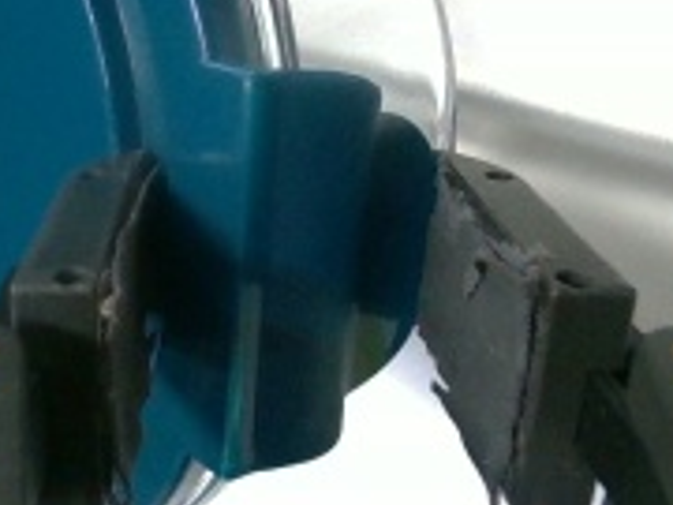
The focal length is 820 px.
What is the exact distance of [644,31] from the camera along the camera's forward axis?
396 millimetres

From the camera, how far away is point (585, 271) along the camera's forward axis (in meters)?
0.079

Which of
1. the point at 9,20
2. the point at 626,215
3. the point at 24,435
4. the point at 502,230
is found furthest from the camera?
the point at 626,215

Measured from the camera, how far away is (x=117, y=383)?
75 millimetres

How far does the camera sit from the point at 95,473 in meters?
0.074

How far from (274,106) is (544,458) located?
0.144ft

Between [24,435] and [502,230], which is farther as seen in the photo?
[502,230]

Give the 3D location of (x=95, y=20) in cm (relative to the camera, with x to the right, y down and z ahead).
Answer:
(-3.3, -3.2, 10.6)

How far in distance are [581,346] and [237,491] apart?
1.150ft

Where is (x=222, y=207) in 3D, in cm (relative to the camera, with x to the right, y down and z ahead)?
(-1.3, -0.5, 9.2)

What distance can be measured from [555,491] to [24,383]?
51mm

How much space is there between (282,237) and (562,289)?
0.031m

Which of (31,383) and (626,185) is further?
(626,185)

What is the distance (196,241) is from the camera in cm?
9.5

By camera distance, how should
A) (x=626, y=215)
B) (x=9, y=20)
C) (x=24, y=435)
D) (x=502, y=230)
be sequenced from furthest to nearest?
1. (x=626, y=215)
2. (x=9, y=20)
3. (x=502, y=230)
4. (x=24, y=435)

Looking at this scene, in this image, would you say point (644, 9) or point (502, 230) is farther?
point (644, 9)

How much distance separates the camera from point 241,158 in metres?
0.090

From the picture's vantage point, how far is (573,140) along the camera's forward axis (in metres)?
0.385

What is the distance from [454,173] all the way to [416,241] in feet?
0.042

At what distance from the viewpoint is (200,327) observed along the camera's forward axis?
9.7 cm

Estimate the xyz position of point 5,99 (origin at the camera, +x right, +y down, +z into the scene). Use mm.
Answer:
(-66, -30, 153)

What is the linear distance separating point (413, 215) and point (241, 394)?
0.105 ft

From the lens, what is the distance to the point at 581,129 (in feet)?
1.268
